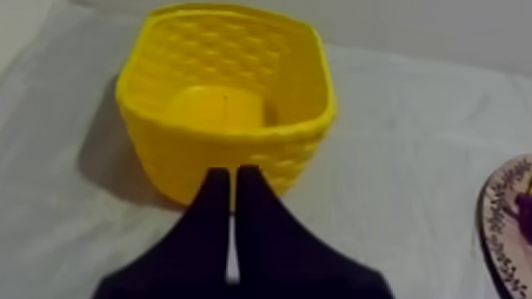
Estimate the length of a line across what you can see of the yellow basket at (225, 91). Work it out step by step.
True span ~ 18.7 cm
Opposite edges: (121, 111), (332, 87)
Span in the image = sqrt((332 - 121)**2 + (111 - 87)**2) = 212 px
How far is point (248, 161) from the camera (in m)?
0.360
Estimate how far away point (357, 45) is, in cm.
71.8
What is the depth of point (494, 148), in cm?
53.0
